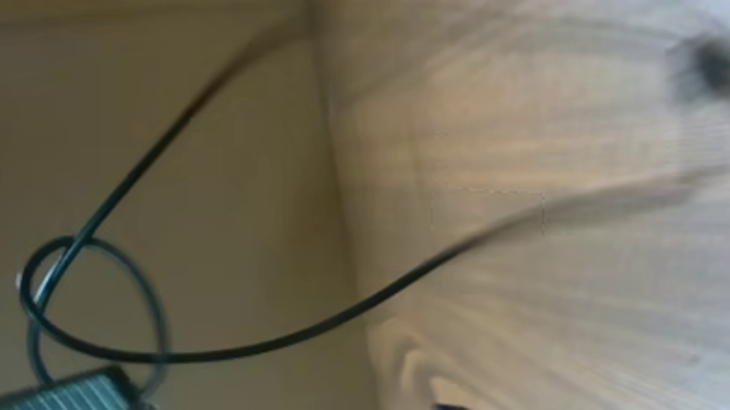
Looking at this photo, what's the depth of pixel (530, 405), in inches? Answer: Roughly 20.6in.
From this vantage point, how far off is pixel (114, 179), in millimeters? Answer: Roughly 776mm.
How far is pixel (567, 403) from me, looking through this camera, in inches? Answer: Roughly 18.7in.
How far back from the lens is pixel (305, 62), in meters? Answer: Roughly 0.837m.
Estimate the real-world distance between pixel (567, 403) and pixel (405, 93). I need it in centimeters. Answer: Roughly 31.9cm.
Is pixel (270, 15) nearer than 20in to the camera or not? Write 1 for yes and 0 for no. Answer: 0
